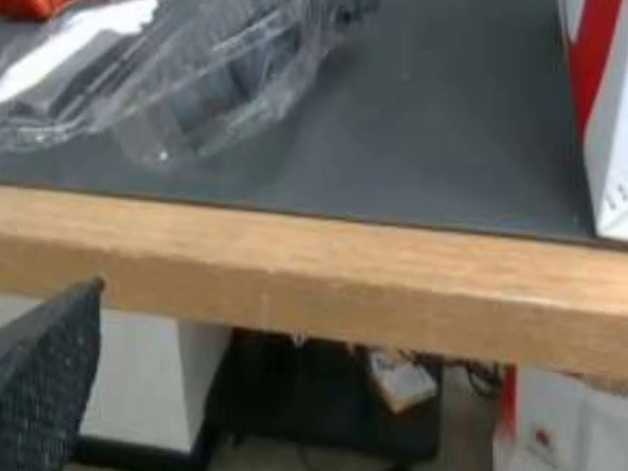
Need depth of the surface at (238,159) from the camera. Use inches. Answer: 13.3 in.
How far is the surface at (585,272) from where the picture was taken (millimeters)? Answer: 268 mm.
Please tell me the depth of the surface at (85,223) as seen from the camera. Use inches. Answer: 11.6 in.
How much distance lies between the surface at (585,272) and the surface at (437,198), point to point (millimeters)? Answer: 69 mm.
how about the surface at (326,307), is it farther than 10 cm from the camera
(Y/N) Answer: Y.
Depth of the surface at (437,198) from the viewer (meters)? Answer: 0.309 m.
